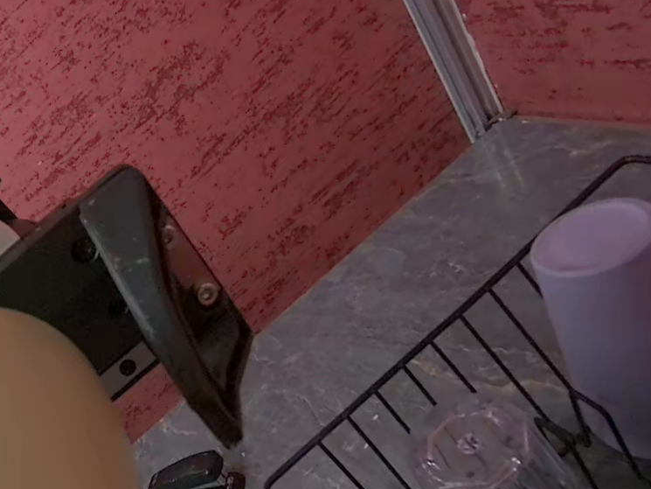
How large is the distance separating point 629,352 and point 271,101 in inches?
19.90

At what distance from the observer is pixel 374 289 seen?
0.717 meters

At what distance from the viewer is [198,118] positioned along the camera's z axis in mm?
731

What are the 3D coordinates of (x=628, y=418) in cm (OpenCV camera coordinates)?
(16.3, 9.6, 40.0)

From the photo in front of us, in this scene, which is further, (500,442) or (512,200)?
(512,200)

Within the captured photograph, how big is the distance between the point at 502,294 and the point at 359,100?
32.6 centimetres

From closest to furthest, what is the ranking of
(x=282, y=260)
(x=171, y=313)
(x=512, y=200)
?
(x=171, y=313)
(x=512, y=200)
(x=282, y=260)

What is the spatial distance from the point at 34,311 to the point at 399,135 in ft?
2.460

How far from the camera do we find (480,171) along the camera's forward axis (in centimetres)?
78.9

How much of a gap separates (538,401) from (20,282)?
445mm

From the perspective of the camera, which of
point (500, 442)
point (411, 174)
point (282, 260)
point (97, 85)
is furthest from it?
point (411, 174)

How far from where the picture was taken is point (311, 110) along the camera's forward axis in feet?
2.631

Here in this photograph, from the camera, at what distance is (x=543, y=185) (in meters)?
0.711

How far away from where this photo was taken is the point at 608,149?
0.708 m

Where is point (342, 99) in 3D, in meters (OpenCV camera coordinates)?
(0.010, -0.170, 0.818)

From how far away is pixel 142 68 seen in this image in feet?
2.245

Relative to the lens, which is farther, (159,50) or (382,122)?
(382,122)

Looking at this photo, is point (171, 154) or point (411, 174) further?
point (411, 174)

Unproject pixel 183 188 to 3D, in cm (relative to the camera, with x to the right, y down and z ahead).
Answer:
(-18.1, -6.7, 74.2)

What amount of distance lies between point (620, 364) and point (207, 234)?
501 mm

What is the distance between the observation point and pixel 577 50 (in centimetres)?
74.0

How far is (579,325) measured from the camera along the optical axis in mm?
385
